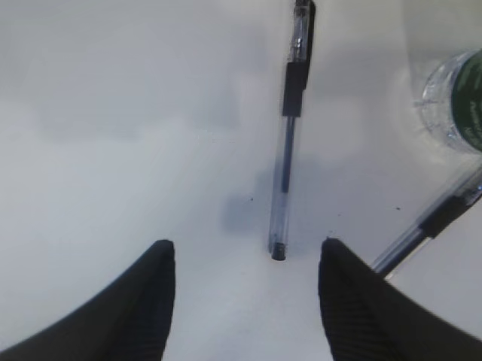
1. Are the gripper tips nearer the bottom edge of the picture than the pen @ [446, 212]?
Yes.
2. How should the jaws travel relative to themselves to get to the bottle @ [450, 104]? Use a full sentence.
In the end effector's own frame, reaching the bottle @ [450, 104] takes a move of 11.0 centimetres right, 3.3 centimetres up and 10.0 centimetres forward.
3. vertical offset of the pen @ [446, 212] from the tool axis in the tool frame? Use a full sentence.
The gripper's vertical error to the pen @ [446, 212], expressed in its own frame, is 3.6 centimetres down.
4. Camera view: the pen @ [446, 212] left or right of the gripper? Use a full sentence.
The pen @ [446, 212] lies to the gripper's right.
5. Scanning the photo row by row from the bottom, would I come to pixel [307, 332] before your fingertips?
Yes.
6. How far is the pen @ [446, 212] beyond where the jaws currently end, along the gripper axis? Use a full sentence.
The fingertips would draw even with the pen @ [446, 212] after a forward move of 10.6 centimetres.
